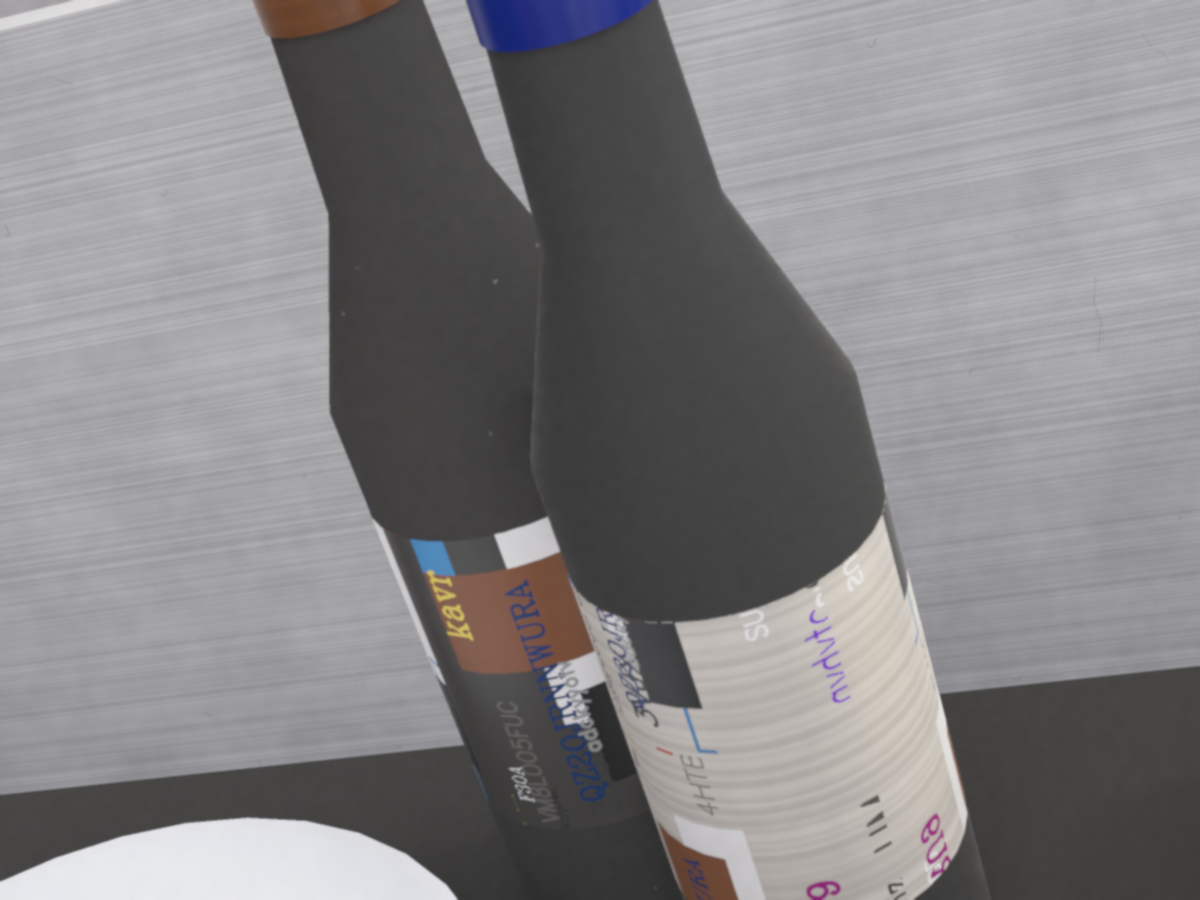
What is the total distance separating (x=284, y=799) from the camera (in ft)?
1.728

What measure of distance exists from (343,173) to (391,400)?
1.71 inches

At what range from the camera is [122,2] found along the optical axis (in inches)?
30.33

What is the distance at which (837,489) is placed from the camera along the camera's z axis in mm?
334

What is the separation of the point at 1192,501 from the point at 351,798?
1.379 ft

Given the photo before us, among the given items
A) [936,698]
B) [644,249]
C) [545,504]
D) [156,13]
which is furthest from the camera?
[156,13]

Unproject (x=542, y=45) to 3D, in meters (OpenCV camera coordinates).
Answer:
(-0.009, -0.062, 0.302)

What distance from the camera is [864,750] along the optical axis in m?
0.353

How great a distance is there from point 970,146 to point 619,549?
44.5cm

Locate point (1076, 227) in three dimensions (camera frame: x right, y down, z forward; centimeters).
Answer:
(18.0, -8.4, 74.5)

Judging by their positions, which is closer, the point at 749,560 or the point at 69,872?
the point at 749,560

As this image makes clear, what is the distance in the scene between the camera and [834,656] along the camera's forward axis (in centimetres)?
34.3

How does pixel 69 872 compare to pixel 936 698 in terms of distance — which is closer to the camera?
pixel 936 698

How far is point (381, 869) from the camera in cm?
40.5

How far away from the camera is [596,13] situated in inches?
11.81

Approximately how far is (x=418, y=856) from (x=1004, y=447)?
39.0 cm

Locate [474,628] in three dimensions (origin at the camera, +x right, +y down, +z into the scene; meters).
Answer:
(-0.025, 0.036, 0.394)

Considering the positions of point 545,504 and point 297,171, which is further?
point 297,171

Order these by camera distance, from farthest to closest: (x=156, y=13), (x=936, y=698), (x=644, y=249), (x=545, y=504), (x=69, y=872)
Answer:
(x=156, y=13) → (x=69, y=872) → (x=936, y=698) → (x=545, y=504) → (x=644, y=249)

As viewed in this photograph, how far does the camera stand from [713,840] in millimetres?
365

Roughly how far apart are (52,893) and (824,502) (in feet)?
0.683

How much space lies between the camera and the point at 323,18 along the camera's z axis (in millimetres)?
346

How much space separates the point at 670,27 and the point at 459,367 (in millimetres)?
396
